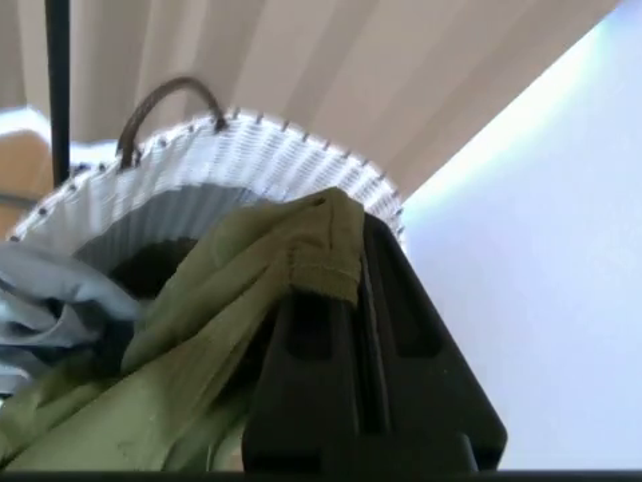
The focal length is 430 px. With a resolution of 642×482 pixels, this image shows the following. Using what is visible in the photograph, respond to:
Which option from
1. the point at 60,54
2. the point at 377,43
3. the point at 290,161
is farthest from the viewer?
the point at 377,43

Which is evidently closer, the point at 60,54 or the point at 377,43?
the point at 60,54

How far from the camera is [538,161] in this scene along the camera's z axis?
708 millimetres

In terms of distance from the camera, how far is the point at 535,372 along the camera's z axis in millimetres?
687

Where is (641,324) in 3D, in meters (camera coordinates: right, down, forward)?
(0.416, 0.109, 0.572)

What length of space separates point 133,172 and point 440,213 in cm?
60.2

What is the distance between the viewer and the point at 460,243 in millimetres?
826

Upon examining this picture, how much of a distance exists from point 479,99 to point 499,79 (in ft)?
0.154

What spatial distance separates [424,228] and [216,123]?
536 millimetres

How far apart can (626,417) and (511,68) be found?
1.799 ft

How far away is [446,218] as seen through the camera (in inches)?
34.15

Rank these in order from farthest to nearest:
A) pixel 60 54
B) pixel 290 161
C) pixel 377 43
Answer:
pixel 377 43, pixel 290 161, pixel 60 54

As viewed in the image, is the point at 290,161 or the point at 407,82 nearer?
the point at 290,161

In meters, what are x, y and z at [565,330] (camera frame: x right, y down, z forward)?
(0.365, 0.133, 0.657)

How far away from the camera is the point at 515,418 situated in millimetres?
706

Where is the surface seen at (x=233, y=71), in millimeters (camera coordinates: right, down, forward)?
(-167, -326, 844)

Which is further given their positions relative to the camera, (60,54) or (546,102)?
(546,102)

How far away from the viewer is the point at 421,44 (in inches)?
31.26

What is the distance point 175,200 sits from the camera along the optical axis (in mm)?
615

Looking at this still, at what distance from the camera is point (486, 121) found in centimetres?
81.5

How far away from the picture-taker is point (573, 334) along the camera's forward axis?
646mm

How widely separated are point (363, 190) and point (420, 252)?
1.120ft

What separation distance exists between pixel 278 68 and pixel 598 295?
2.189 ft
